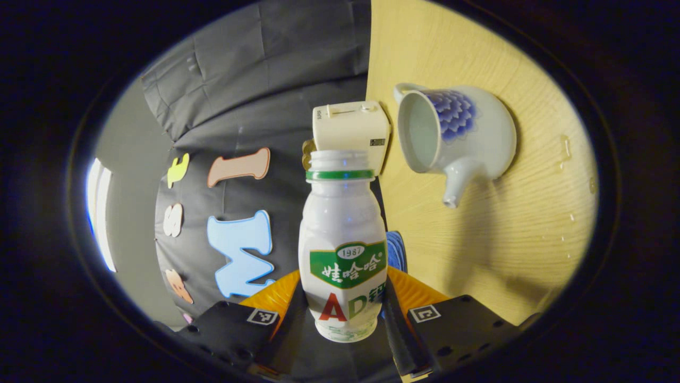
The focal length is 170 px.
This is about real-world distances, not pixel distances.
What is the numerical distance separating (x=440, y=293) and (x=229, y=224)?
662mm

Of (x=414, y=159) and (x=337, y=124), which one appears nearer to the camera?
(x=414, y=159)

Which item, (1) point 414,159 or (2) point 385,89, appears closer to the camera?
(1) point 414,159

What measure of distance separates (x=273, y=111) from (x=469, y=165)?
812 millimetres

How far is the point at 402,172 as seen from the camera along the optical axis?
0.34 metres

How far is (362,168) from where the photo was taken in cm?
8.8

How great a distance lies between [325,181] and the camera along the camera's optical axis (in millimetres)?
86

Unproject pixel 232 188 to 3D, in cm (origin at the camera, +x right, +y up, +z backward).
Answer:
(-42.8, 2.7, -57.9)

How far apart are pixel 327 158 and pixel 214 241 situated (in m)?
0.70

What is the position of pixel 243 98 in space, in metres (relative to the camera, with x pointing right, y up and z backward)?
(-0.494, 0.554, -0.621)

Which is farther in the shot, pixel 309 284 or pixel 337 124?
pixel 337 124

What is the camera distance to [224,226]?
1.730 ft

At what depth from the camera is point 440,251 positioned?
0.20 meters

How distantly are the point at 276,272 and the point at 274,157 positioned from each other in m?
0.47

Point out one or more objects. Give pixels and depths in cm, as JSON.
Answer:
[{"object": "teapot", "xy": [467, 132], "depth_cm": 6.9}, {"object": "white bottle", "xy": [343, 234], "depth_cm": 8.3}, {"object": "blue coaster", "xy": [397, 250], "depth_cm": 35.7}]

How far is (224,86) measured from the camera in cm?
54.0

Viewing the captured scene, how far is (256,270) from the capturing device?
1.564 feet

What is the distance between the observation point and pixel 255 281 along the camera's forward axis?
1.527ft
